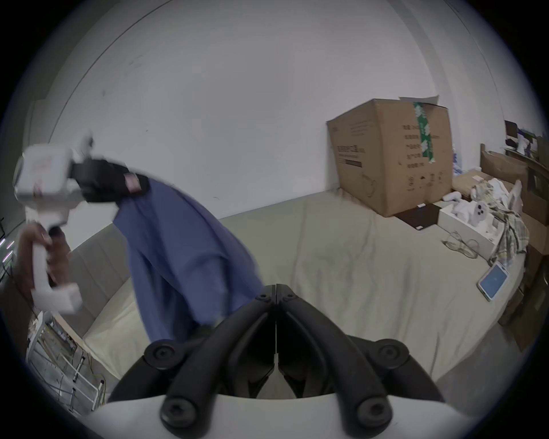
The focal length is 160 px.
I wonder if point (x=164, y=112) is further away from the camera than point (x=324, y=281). Yes
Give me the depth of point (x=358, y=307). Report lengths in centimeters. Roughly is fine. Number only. 30
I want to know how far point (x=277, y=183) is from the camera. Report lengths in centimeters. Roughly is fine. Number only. 116
